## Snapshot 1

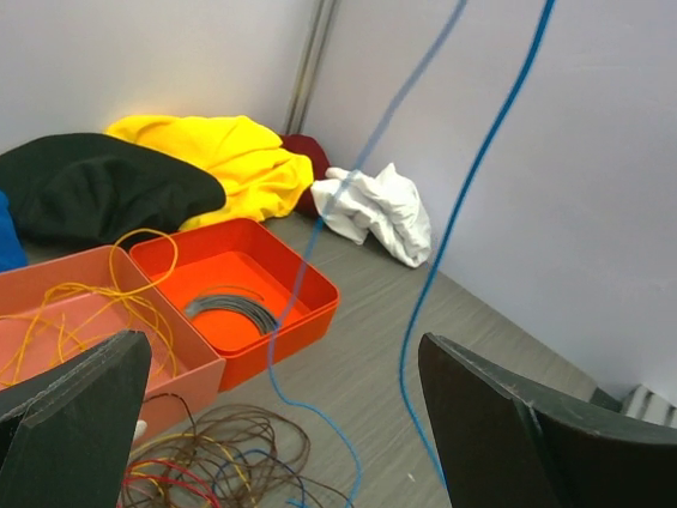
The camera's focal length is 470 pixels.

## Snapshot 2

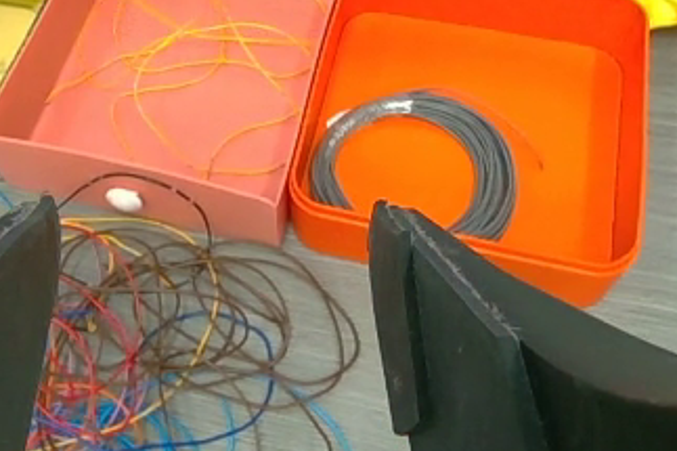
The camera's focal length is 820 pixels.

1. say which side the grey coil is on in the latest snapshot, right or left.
right
